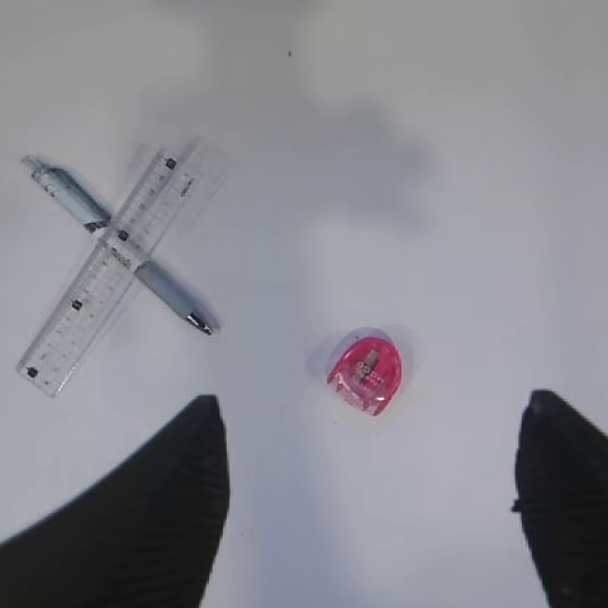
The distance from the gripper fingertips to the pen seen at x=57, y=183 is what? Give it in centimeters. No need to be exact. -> Estimated at 31 centimeters.
